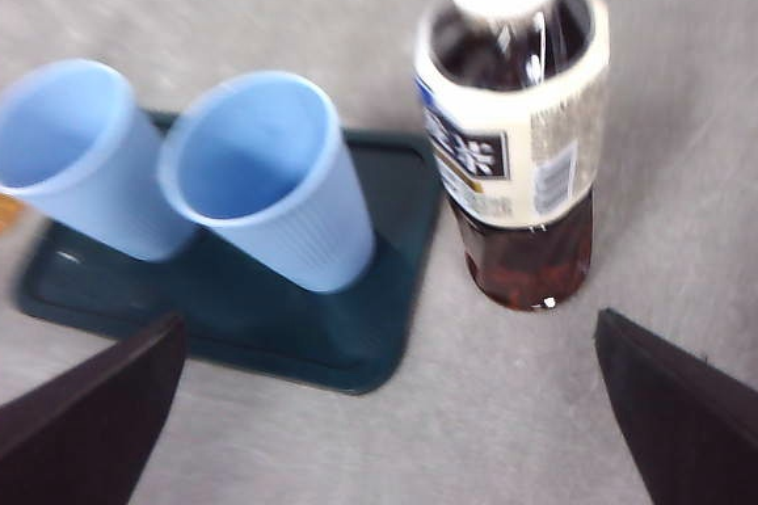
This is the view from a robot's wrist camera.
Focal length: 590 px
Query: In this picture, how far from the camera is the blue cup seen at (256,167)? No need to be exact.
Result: 13 in
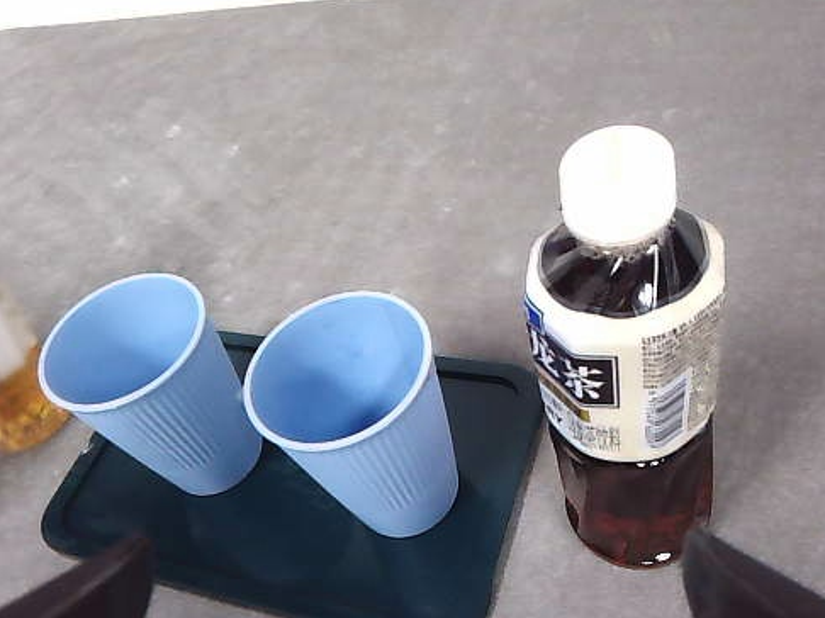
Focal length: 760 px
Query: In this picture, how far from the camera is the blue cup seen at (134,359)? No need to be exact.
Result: 16 in
